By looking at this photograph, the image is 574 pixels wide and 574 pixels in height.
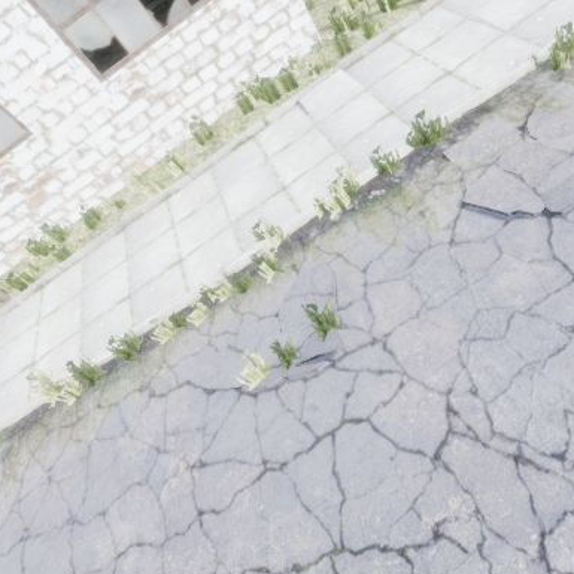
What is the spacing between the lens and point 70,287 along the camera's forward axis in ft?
29.8

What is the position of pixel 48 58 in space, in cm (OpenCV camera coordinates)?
(-412, -398, 868)

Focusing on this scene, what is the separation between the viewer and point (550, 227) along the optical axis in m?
4.59

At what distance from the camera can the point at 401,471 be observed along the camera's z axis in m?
4.02

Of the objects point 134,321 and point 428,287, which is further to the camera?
point 134,321

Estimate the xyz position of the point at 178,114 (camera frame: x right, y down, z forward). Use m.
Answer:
(-2.15, -3.50, 9.85)

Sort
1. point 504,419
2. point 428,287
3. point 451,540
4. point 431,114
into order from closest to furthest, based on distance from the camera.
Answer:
1. point 451,540
2. point 504,419
3. point 428,287
4. point 431,114

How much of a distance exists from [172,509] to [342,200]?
4.11m

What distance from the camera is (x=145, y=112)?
9661mm

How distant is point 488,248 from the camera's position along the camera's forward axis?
15.9 ft

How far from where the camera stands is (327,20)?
10245 mm

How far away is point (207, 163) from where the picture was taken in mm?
8944

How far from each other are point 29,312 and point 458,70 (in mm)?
8540

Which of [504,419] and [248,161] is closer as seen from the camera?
[504,419]

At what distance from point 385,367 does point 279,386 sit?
1.23 m

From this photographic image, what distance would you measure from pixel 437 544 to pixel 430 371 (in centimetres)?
145

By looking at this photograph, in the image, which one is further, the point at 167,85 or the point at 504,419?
the point at 167,85

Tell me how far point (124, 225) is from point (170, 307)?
326 cm

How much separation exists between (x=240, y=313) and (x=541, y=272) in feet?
11.8

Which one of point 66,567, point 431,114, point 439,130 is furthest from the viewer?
point 431,114

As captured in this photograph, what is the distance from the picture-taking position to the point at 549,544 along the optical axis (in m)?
3.20

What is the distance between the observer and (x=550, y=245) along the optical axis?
14.7 ft

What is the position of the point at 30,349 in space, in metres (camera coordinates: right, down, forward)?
(-4.30, 1.06, 8.49)
